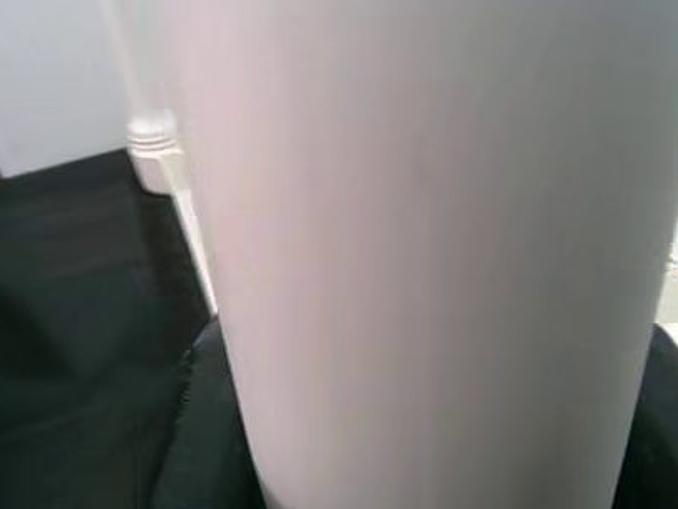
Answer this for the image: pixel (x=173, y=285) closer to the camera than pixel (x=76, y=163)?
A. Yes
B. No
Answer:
A.
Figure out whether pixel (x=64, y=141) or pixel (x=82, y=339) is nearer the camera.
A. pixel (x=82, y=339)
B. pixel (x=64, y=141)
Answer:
A.
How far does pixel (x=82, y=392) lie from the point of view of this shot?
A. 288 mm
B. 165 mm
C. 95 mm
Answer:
A.
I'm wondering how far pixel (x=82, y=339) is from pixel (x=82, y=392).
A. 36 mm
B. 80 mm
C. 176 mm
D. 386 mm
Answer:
A.
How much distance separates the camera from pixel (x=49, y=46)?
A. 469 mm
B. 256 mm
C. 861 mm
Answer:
A.
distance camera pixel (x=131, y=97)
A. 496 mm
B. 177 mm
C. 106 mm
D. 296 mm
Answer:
A.
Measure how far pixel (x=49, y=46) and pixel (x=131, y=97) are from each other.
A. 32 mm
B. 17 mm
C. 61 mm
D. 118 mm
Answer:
C.
